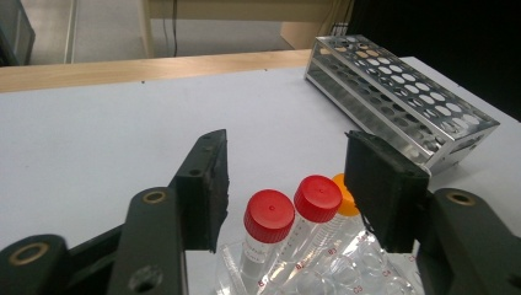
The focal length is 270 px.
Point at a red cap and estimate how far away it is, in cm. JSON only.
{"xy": [270, 212], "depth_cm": 11.1}
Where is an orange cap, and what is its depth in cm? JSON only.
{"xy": [348, 210], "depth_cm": 13.3}
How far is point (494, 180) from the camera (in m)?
0.351
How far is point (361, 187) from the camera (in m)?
0.096
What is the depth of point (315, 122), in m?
0.379
